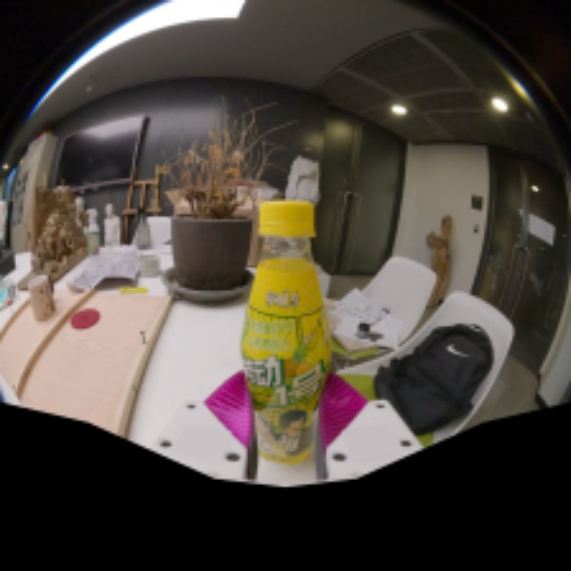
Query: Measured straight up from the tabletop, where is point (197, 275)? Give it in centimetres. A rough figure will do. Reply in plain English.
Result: Its height is 7 cm.
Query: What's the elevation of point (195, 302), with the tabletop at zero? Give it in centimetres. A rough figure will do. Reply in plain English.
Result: It's 0 cm up.
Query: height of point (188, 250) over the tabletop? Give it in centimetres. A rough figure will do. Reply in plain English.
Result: It's 13 cm up.
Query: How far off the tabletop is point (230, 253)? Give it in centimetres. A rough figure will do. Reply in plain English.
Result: Its height is 13 cm.
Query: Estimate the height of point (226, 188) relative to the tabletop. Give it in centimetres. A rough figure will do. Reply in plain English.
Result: Its height is 29 cm.
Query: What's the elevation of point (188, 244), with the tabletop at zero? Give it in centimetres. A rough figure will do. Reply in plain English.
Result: It's 14 cm up.
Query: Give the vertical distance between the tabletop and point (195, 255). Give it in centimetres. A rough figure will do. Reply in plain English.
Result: Its height is 12 cm.
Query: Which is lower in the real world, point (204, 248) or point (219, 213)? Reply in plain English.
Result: Point (204, 248) is lower.
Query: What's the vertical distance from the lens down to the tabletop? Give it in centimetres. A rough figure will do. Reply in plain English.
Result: The camera is at 26 cm.
